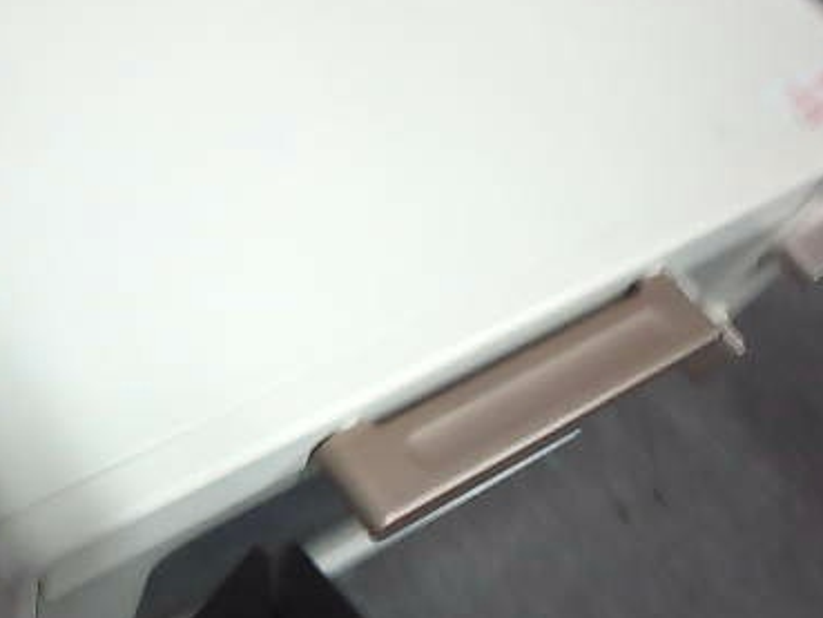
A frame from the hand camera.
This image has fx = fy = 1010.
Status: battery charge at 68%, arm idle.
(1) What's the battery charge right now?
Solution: The battery charge is at 68%.
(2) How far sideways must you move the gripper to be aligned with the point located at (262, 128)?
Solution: It comes to 0.005 metres to the left.
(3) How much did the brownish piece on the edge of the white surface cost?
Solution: Can't tell from the photo.
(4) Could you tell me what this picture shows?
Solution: It's a blurry, tilted close-up of a smooth white surface with a brownish, handle-like piece along its edge, above a dark grey area, with black shapes at the bottom.
